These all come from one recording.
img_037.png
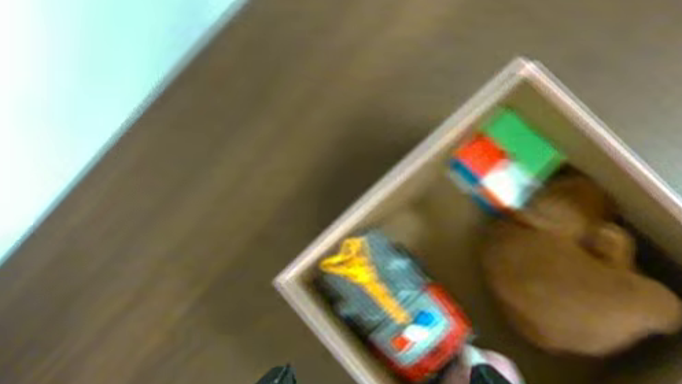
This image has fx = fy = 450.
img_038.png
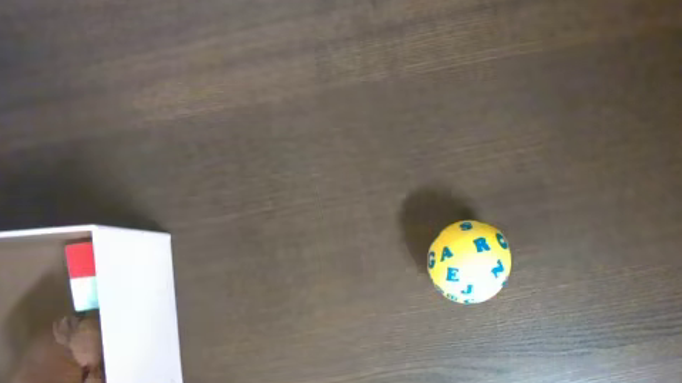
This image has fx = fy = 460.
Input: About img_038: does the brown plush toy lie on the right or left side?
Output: left
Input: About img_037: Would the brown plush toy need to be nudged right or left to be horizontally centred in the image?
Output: left
